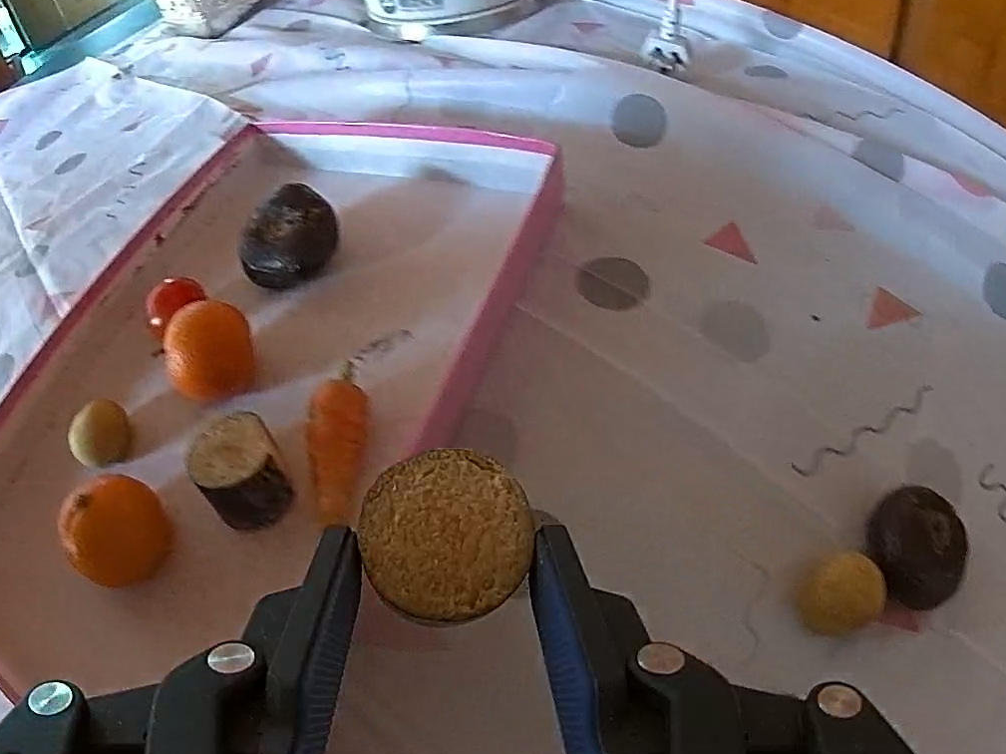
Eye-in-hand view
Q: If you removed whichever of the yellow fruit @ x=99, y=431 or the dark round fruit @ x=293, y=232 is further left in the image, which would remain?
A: The dark round fruit.
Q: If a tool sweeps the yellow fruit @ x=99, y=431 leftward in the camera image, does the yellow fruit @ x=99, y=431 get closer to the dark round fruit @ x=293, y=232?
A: No.
